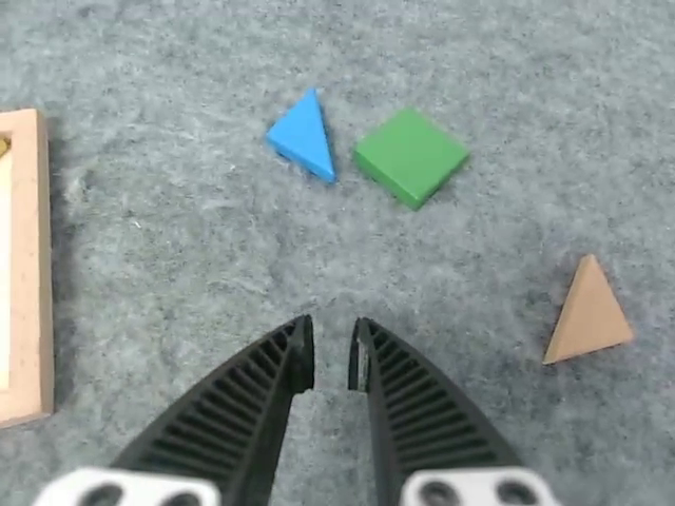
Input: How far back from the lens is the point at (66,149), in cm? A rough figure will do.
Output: 20 centimeters
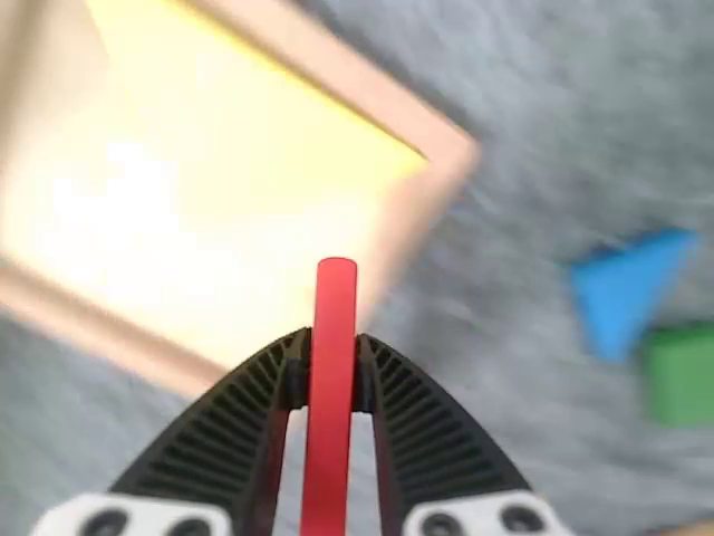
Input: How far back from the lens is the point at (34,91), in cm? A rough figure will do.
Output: 14 centimeters
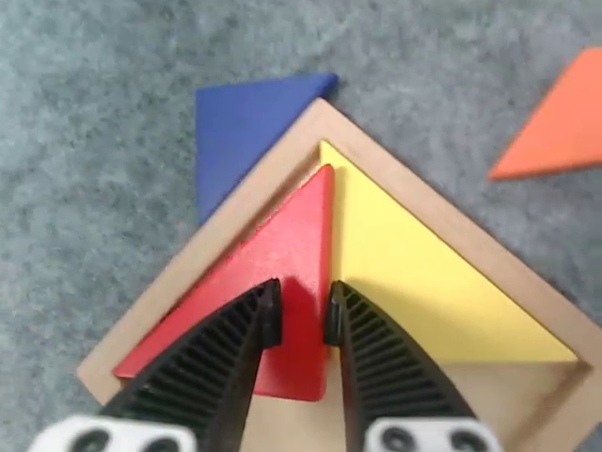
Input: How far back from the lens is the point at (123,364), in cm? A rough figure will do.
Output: 14 centimeters
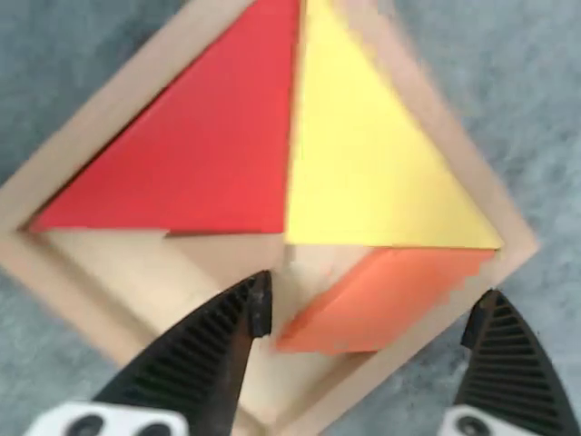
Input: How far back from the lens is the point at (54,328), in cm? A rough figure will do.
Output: 13 centimeters
